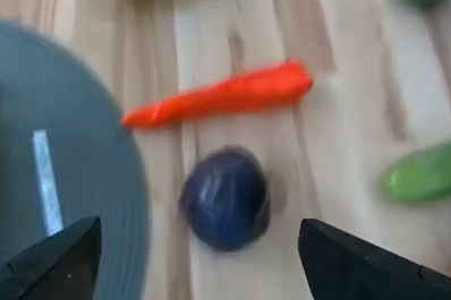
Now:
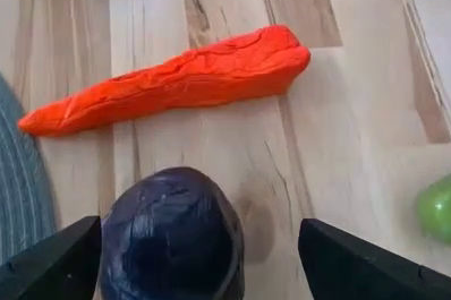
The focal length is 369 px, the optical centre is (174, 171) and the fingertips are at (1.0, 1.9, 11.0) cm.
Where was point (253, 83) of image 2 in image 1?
[275, 98]
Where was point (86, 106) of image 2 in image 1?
[167, 110]
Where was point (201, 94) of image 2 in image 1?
[240, 104]
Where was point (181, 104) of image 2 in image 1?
[227, 110]
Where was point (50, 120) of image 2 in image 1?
[142, 119]
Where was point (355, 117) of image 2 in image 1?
[343, 120]
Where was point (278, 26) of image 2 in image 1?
[292, 62]
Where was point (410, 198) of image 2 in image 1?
[378, 174]
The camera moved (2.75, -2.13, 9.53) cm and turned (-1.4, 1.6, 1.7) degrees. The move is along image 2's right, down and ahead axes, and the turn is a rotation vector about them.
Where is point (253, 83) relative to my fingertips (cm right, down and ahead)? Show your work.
In image 1: (275, 98)
Lens distortion: small
Corrected for the turn = (275, 98) rotated by (1.4, -1.6, -1.7) degrees = (262, 86)
Disparity in x = 262 - 253 = 9 px, too small to triangulate
Depth: about 17.6 cm
Right of the camera = (x - centre x) * depth / focal length = (253 - 174) * 17.6 / 369 = 3.8 cm
Down from the camera = (y - centre y) * depth / focal length = (83 - 171) * 17.6 / 369 = -4.2 cm
From the fingertips = (right, down, depth) - fingertips = (3.8, -4.2, 17.6) - (1.0, 1.9, 11.0) = (2.8, -6.1, 6.6) cm
If I closed now, would that point be between the fingertips? no
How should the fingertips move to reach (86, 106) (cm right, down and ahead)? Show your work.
In image 1: (167, 110)
Lens distortion: small
Corrected for the turn = (167, 110) rotated by (1.4, -1.6, -1.7) degrees = (155, 101)
Disparity in x = 155 - 86 = 69 px
Pixels from centre = 155 - 174 = -19 px
Depth = (focal length * move right - pixels from centre * move ahead) / disparity = (369 * 2.75 - (-19) * 9.53) / 69 = (1014.75 - (-181.07)) / 69 = 1195.82 / 69 = 17.3 cm
Right of the camera = (x - centre x) * depth / focal length = (86 - 174) * 17.3 / 369 = -4.1 cm
Down from the camera = (y - centre y) * depth / focal length = (106 - 171) * 17.3 / 369 = -3.0 cm
From the fingertips = (right, down, depth) - fingertips = (-4.1, -3.0, 17.3) - (1.0, 1.9, 11.0) = (-5.1, -4.9, 6.3) cm
If I closed now, would that point be between the fingertips? no
